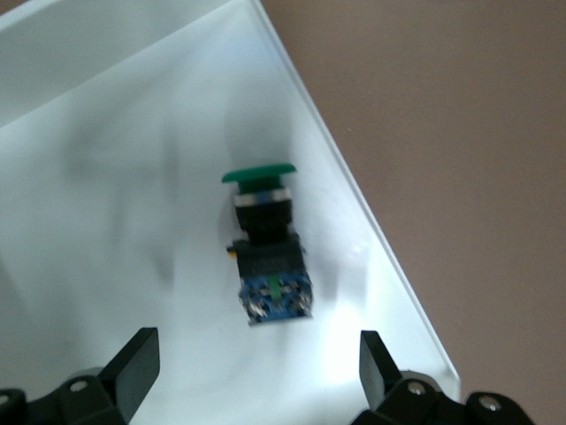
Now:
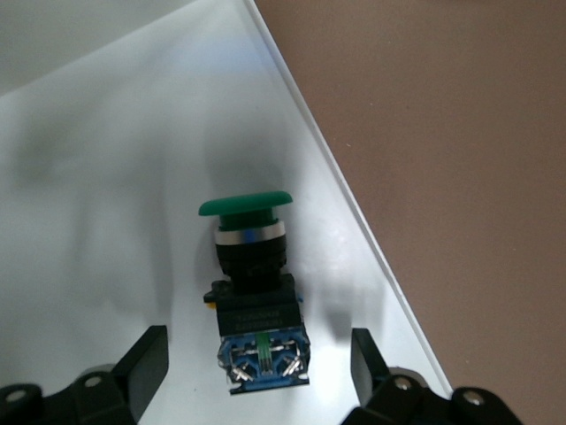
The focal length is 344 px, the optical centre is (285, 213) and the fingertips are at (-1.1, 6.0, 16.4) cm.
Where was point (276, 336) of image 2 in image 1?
[284, 278]
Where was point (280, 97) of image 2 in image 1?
[285, 88]
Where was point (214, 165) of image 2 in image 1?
[232, 144]
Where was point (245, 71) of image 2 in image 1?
[256, 66]
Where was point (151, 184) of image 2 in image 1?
[181, 162]
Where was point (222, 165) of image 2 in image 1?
[239, 144]
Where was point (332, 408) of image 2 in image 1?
[332, 347]
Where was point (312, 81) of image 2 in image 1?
[316, 73]
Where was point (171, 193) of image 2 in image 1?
[197, 169]
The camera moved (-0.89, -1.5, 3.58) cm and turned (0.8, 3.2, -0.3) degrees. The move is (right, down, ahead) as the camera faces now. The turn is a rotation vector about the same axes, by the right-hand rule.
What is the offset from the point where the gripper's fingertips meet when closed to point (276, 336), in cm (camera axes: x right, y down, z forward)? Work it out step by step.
Same point in image 1: (284, 278)
Lens distortion: small
With the camera's turn undone = (284, 278) rotated by (-0.8, -3.2, 0.3) degrees = (264, 283)
Parallax in y = 283 - 336 = -53 px
Pixels from centre = 283 - 213 = 70 px
Depth = (focal length × move down - pixels from centre × move ahead) / parallax = (344 × (-1.5) - 70 × 3.58) / (-53) = (-516 - 250.6) / (-53) = -766.6 / (-53) = 14.5 cm
Right of the camera = (x - centre x) × depth / focal length = (276 - 285) × 14.5 / 344 = -0.4 cm
Down from the camera = (y - centre y) × depth / focal length = (336 - 213) × 14.5 / 344 = 5.2 cm
Offset = (right, down, depth) - fingertips = (-0.4, 5.2, 14.5) - (-1.1, 6.0, 16.4) = (0.7, -0.8, -1.9) cm
Would the fingertips close on that exact spot? yes
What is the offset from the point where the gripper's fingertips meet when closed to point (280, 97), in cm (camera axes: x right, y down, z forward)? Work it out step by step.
Same point in image 1: (285, 88)
Lens distortion: small
With the camera's turn undone = (285, 88) rotated by (-0.8, -3.2, 0.3) degrees = (266, 93)
Parallax in x = 266 - 280 = -14 px
Pixels from centre = 266 - 285 = -19 px
Depth = (focal length × move right - pixels from centre × move ahead) / parallax = (344 × (-0.89) - (-19) × 3.58) / (-14) = (-306.16 - (-68.02)) / (-14) = -238.14 / (-14) = 17.0 cm
Right of the camera = (x - centre x) × depth / focal length = (280 - 285) × 17.0 / 344 = -0.2 cm
Down from the camera = (y - centre y) × depth / focal length = (97 - 213) × 17.0 / 344 = -5.7 cm
Offset = (right, down, depth) - fingertips = (-0.2, -5.7, 17.0) - (-1.1, 6.0, 16.4) = (0.9, -11.7, 0.6) cm
Would the fingertips close on that exact spot? no
